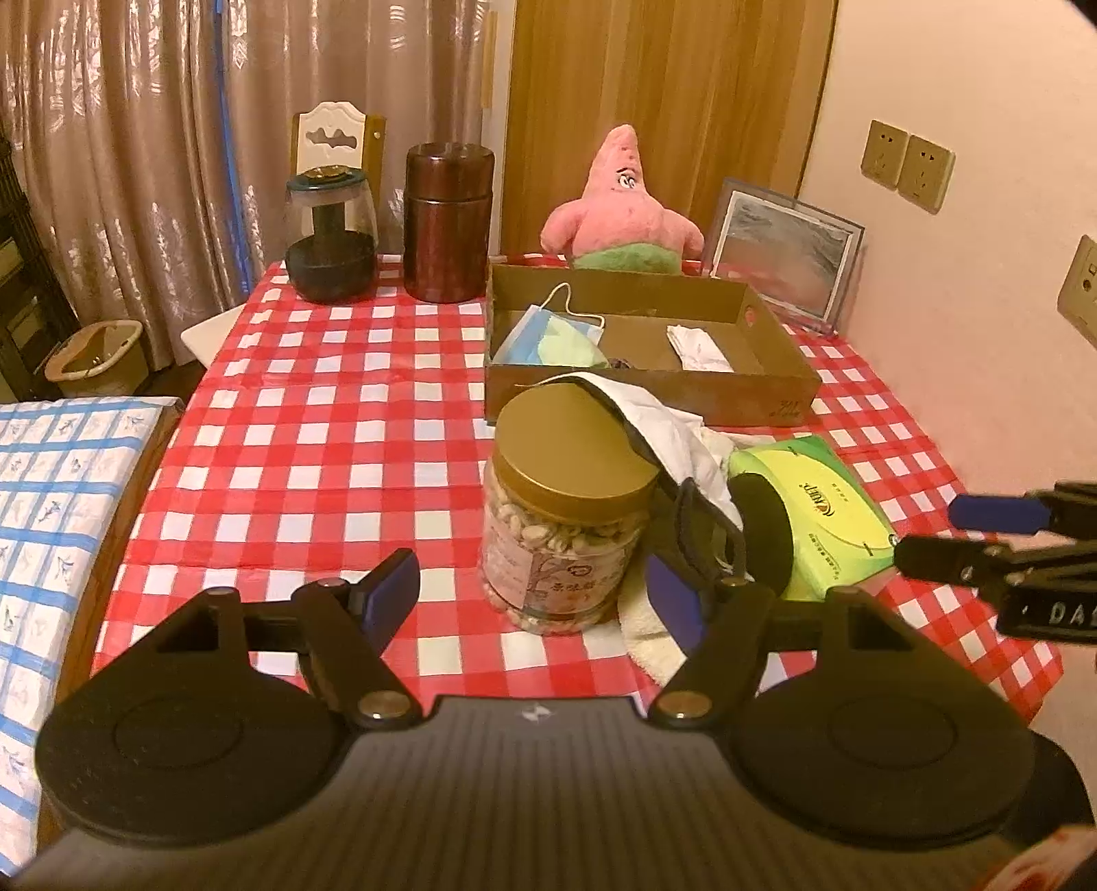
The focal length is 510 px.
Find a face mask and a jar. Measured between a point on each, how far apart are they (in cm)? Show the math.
Face mask: at (542, 338), depth ≈ 54.4 cm
Jar: at (569, 486), depth ≈ 24.5 cm
Gap in the image plane ≈ 12.8 cm
Depth gap = 54.4 − 24.5 = 29.9 cm
Straight-line distance = √(gap in the image plane² + depth gap²) = √(12.8² + 29.9²) = 32.5 cm
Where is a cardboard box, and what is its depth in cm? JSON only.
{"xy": [771, 388], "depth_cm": 46.4}
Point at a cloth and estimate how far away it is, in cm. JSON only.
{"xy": [698, 354], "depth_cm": 54.9}
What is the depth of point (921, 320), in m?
0.515
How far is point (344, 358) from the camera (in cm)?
52.9
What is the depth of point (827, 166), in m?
0.651
